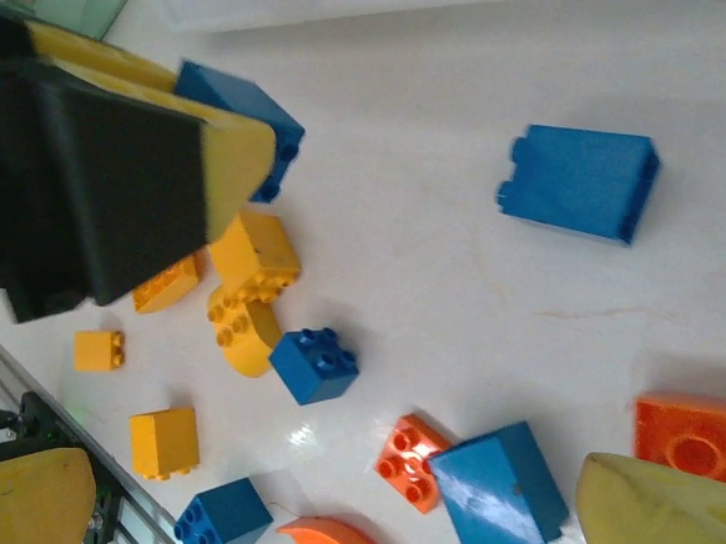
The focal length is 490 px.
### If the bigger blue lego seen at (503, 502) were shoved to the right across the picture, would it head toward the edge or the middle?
The edge.

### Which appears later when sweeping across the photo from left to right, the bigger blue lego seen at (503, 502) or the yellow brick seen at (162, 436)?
The bigger blue lego.

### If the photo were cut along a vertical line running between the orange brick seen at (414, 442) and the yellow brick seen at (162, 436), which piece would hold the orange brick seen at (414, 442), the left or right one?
Right.

